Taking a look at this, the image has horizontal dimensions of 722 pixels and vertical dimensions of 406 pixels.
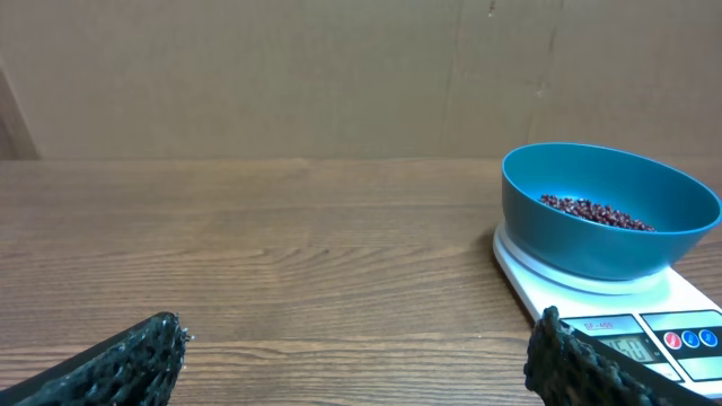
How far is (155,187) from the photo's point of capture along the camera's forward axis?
52.0cm

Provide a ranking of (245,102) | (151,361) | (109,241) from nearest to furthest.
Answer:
(151,361) < (109,241) < (245,102)

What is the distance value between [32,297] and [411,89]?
51.8 centimetres

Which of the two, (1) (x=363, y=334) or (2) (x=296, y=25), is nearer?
(1) (x=363, y=334)

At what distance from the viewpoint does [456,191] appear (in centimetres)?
51.7

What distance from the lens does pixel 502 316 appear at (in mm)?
318

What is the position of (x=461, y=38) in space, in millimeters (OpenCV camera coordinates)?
(146, -242, 534)

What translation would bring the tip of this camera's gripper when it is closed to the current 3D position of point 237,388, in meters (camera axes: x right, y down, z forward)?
(-0.088, 0.097, 0.163)

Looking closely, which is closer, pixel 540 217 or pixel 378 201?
pixel 540 217

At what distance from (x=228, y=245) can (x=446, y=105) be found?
0.39 meters

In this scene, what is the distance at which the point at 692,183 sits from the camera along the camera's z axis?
0.32 metres

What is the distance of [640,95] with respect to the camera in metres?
0.59

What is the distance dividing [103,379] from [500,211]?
1.522ft

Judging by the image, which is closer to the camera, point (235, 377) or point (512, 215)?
point (235, 377)

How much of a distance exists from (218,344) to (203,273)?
3.74 inches

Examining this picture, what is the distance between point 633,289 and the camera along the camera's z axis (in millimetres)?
299

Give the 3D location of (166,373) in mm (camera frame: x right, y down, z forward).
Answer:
(-48, 41, 88)

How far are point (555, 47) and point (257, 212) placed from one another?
49.5 centimetres

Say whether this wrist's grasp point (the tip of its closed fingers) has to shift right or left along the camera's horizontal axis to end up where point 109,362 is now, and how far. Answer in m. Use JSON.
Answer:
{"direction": "left", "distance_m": 0.047}

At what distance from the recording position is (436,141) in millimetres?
614

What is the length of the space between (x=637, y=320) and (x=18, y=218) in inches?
26.22

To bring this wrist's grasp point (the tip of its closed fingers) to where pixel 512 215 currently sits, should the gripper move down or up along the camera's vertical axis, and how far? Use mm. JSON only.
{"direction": "up", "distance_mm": 23}

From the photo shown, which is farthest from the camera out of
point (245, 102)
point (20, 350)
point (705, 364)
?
point (245, 102)

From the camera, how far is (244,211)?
0.47 meters

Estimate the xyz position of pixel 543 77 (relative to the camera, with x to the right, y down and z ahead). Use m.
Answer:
(0.281, -0.197, 0.566)

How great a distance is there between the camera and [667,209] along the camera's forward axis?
0.34m

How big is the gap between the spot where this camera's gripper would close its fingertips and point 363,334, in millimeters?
219
